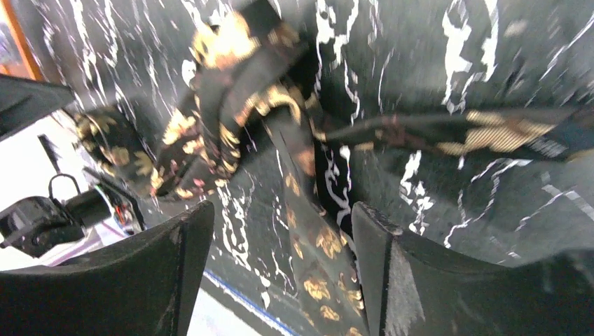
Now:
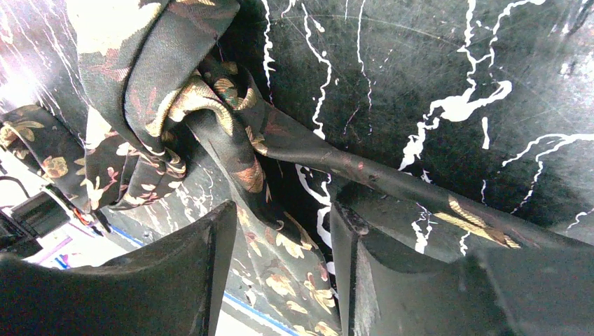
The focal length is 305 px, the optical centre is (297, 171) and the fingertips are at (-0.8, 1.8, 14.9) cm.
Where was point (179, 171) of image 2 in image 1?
[230, 169]
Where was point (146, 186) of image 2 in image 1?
[197, 181]
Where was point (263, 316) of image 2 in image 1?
[274, 319]
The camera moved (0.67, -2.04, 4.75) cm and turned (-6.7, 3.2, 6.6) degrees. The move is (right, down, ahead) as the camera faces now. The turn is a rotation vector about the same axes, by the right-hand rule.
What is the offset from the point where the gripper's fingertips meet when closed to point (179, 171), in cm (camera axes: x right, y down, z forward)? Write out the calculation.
Match in image 1: (230, 169)
Lens distortion: small
Corrected for the turn = (230, 169) rotated by (6.7, -3.2, -6.6) degrees = (210, 142)
Parallax in x = 210 - 179 = 31 px
Pixels from centre = 210 - 297 = -87 px
Depth = (focal length × move right - pixels from centre × move ahead) / parallax = (305 × 0.67 - (-87) × 4.75) / 31 = (204.35 - (-413.25)) / 31 = 617.6 / 31 = 19.9 cm
Right of the camera = (x - centre x) × depth / focal length = (179 - 297) × 19.9 / 305 = -7.7 cm
Down from the camera = (y - centre y) × depth / focal length = (171 - 171) × 19.9 / 305 = 0.0 cm
Offset = (right, down, depth) - fingertips = (-7.7, 0.0, 19.9) - (-0.8, 1.8, 14.9) = (-6.9, -1.8, 5.0) cm
Would the fingertips close on that exact spot? no
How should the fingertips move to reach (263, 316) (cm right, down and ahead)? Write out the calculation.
Match in image 1: (274, 319)
Lens distortion: small
Corrected for the turn = (274, 319) rotated by (6.7, -3.2, -6.6) degrees = (273, 280)
Parallax in y = 280 - 316 = -36 px
Pixels from centre = 280 - 171 = 109 px
Depth = (focal length × move down - pixels from centre × move ahead) / parallax = (305 × (-2.04) - 109 × 4.75) / (-36) = (-622.2 - 517.75) / (-36) = -1139.95 / (-36) = 31.7 cm
Right of the camera = (x - centre x) × depth / focal length = (263 - 297) × 31.7 / 305 = -3.5 cm
Down from the camera = (y - centre y) × depth / focal length = (316 - 171) × 31.7 / 305 = 15.1 cm
Offset = (right, down, depth) - fingertips = (-3.5, 15.1, 31.7) - (-0.8, 1.8, 14.9) = (-2.7, 13.3, 16.8) cm
Would the fingertips close on that exact spot? no
